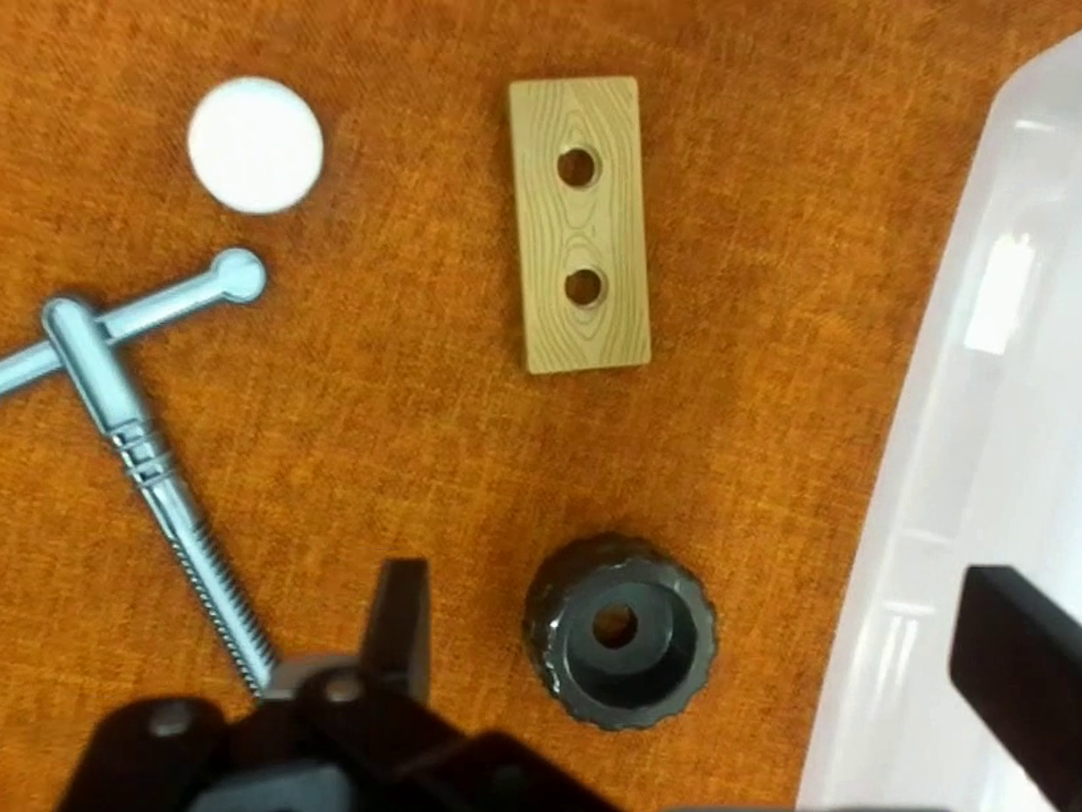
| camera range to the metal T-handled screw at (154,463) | 11 in |
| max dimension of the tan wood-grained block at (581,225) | 3 in |
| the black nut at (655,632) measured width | 2 in |
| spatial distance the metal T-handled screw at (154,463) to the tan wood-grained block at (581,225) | 6 in |
